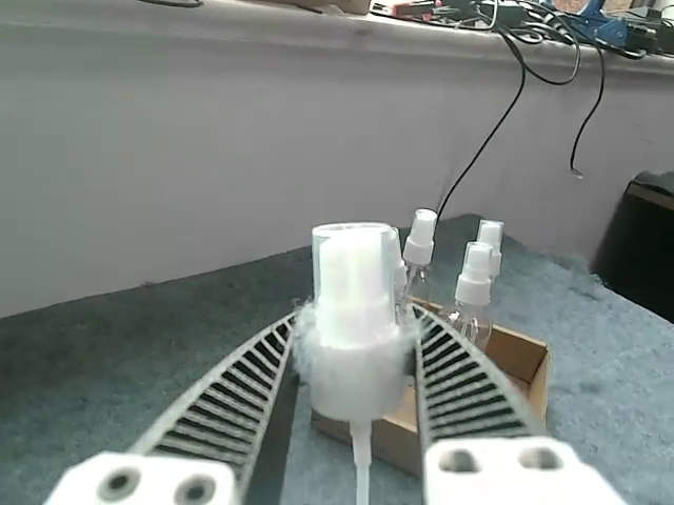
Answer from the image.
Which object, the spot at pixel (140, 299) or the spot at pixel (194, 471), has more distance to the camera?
spot at pixel (140, 299)
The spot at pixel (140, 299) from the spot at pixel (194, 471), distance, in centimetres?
43.5
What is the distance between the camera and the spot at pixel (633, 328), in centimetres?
54.9
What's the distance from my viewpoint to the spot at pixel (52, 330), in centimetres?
41.6
